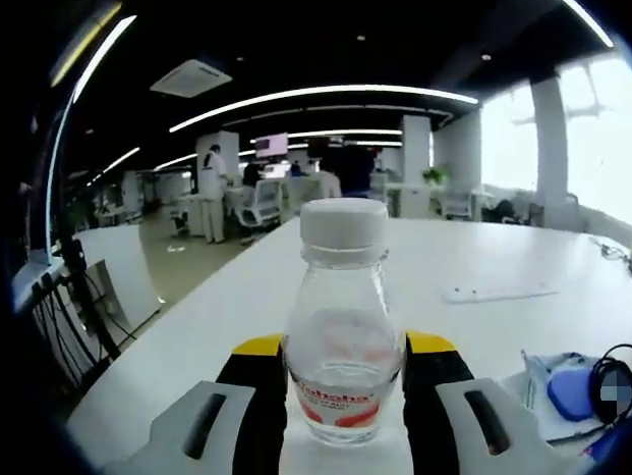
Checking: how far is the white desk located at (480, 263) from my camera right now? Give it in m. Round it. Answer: 0.4 m
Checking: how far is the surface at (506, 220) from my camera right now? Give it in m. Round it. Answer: 1.6 m
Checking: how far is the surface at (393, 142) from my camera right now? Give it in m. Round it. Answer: 5.0 m
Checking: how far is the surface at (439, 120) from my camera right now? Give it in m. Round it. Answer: 4.4 m
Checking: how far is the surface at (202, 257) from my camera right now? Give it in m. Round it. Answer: 2.7 m
